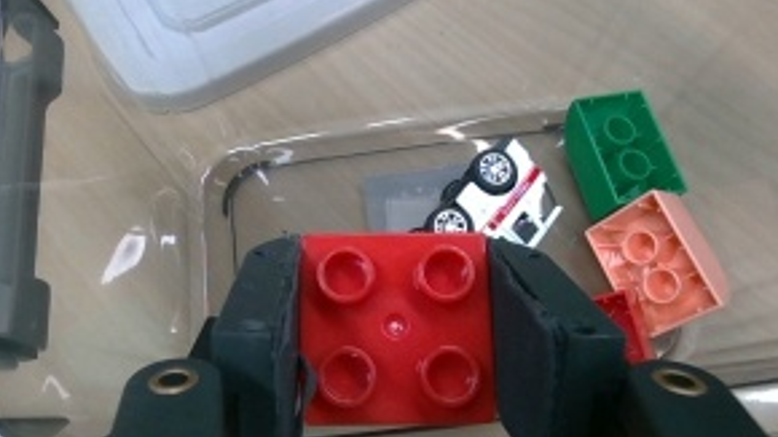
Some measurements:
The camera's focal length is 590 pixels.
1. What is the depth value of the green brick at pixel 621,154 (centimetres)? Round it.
23 centimetres from the camera.
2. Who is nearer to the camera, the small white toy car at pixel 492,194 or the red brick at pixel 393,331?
That's the red brick.
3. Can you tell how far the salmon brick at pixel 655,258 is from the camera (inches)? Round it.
About 9 inches from the camera.
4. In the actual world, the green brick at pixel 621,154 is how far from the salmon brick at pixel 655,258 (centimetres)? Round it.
~4 centimetres
